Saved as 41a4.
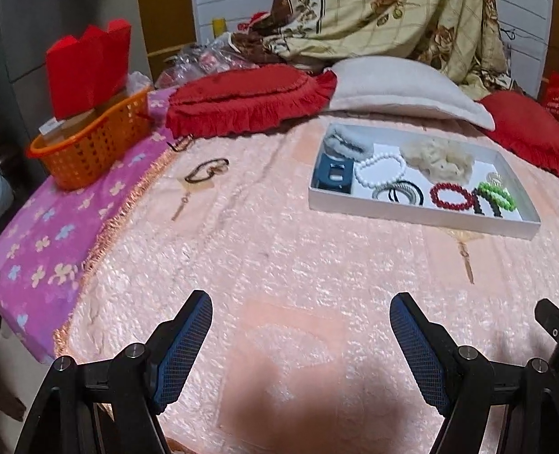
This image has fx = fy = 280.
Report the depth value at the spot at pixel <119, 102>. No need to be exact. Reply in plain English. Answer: 48 cm or so.
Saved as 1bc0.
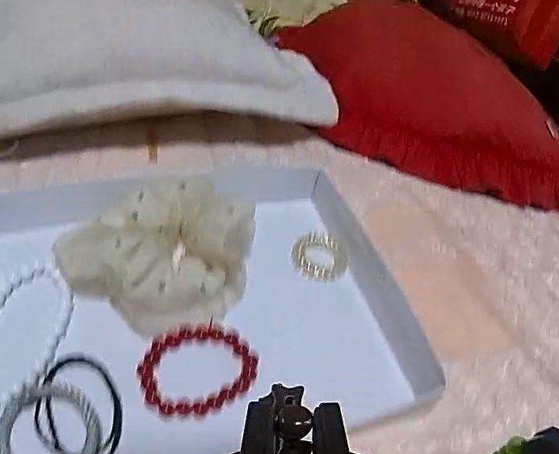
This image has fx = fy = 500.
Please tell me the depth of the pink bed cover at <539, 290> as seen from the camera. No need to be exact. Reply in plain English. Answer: Its depth is about 39 cm.
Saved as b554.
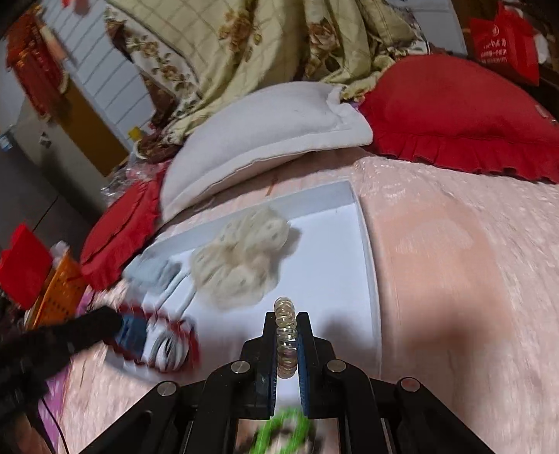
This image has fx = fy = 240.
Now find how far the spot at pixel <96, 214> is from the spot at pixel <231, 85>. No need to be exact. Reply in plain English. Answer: Looks like 149 cm.
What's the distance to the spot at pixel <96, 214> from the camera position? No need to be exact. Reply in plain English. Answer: That's 147 cm.
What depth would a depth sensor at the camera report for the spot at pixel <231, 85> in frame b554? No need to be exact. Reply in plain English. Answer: Close to 74 cm.
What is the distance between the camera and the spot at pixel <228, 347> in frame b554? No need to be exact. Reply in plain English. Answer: I'd say 20 cm.
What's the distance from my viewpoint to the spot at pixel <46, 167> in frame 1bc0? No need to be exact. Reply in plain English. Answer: Approximately 39 cm.
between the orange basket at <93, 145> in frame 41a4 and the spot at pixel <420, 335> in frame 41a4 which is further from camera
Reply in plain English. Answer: The orange basket at <93, 145> in frame 41a4 is the more distant one.
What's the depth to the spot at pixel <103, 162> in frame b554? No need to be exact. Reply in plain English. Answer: Its depth is about 115 cm.
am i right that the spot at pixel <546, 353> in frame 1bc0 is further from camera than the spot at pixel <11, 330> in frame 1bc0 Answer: yes
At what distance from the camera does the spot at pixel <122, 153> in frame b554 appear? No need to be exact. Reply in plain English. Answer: The spot at pixel <122, 153> in frame b554 sits about 112 cm away.
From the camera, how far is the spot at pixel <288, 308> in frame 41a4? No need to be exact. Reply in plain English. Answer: 25 cm.
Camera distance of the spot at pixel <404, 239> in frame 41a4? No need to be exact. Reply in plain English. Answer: About 30 cm.
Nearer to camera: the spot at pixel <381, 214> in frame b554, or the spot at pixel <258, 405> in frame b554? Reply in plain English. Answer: It's the spot at pixel <258, 405> in frame b554.
